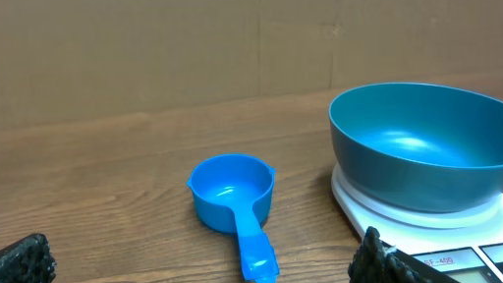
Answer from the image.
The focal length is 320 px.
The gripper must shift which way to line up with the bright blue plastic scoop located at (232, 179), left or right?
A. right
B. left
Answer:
A
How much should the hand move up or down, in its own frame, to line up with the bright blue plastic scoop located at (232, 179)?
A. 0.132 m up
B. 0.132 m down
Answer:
B
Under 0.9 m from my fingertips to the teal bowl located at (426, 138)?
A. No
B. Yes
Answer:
B
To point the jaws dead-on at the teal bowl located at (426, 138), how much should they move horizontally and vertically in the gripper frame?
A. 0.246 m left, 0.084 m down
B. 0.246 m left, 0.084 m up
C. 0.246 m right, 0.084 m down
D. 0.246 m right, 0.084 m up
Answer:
C
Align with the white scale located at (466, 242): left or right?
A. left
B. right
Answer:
B
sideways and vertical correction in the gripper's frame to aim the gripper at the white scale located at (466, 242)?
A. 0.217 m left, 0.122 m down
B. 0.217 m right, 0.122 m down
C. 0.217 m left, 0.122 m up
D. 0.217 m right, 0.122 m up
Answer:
B
